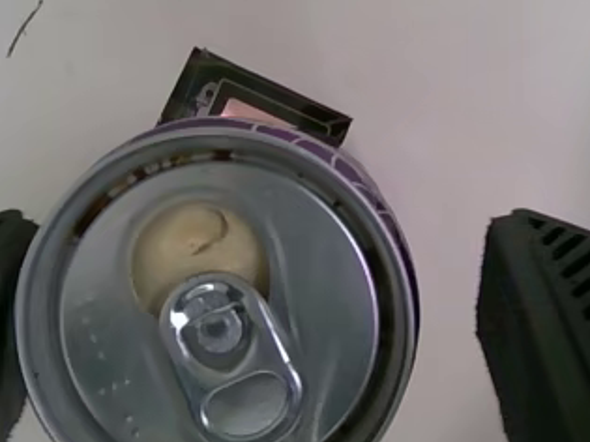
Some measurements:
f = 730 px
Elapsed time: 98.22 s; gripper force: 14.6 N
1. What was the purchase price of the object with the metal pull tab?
Cannot be determined
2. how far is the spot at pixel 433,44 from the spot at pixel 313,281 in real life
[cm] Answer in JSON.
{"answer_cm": 15.8}
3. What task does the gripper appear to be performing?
Possibly grasping a can
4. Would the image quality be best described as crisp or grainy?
Grainy
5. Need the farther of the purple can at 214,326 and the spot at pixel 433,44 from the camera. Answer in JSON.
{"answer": "spot at pixel 433,44"}
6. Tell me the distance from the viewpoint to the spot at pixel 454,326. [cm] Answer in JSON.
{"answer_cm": 25.3}
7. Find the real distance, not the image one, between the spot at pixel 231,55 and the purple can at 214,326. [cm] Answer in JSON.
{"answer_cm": 15.8}
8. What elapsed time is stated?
The stated elapsed time is 98.22 s.
